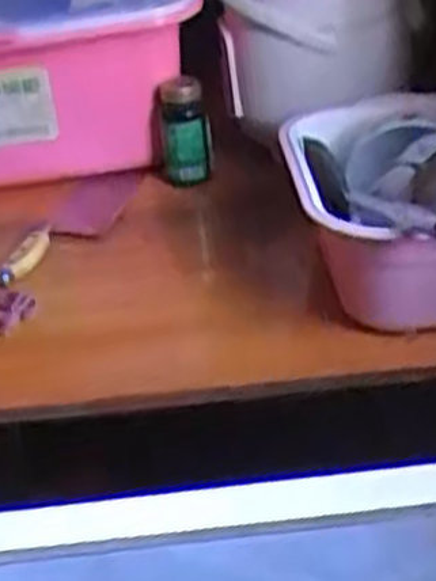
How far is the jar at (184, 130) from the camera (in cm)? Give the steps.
Opposite edges: (181, 75), (188, 186)
True size ≈ 12.7 cm
Size in pixels = √((188 − 181)² + (186 − 75)²) = 111 px
Focal length ≈ 980 px
Depth = focal length × true size / size in pixels = 980 × 12.7 / 111 = 112.1 cm
